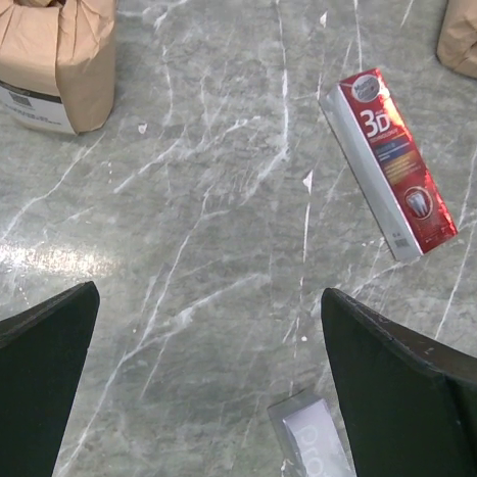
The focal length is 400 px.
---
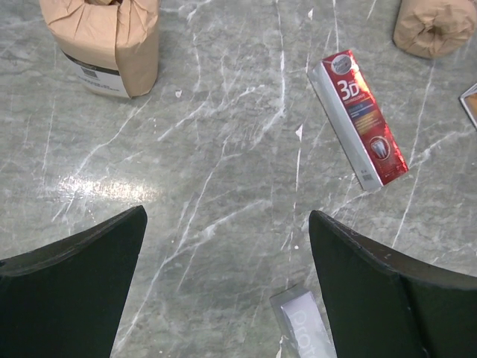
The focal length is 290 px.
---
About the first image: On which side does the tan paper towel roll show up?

left

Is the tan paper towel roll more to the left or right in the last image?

left

